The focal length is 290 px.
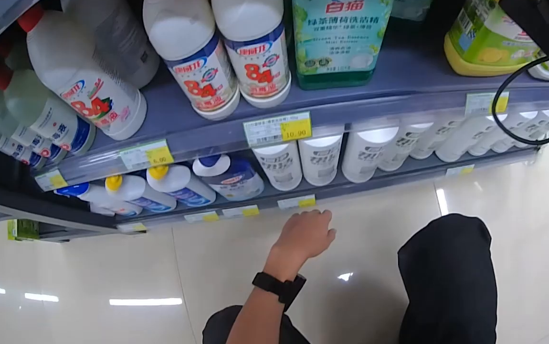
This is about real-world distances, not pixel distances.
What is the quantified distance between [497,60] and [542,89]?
0.605 feet

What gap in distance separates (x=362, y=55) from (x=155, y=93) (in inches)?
11.16

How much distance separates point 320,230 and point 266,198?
0.191 m

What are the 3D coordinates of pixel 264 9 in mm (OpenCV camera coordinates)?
(-16, -130, 215)

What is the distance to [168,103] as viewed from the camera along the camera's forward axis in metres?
0.381

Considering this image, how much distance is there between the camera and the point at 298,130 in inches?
14.43

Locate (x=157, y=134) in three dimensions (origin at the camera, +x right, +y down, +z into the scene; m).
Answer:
(-0.165, -0.049, 0.383)

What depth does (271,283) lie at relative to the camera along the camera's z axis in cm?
40.5

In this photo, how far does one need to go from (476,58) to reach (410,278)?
0.366 m

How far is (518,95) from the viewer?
35.2 cm

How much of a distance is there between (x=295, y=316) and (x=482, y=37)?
2.408 feet

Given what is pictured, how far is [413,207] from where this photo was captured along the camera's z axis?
0.762 metres

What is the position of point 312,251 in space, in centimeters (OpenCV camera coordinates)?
(5.5, 12.1, 43.5)

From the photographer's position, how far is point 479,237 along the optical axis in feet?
1.324

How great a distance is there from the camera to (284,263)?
1.346ft

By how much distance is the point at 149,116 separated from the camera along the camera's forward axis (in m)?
0.386

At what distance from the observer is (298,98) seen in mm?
358
